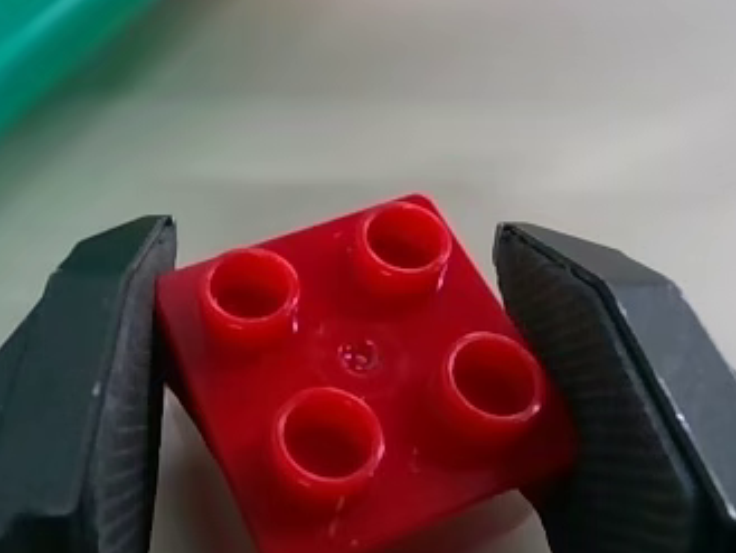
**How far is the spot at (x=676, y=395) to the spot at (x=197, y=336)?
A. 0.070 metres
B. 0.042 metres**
B.

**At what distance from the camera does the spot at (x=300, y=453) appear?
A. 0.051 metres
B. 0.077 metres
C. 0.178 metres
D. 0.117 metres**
B.

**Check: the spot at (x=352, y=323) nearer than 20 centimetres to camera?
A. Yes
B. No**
A.

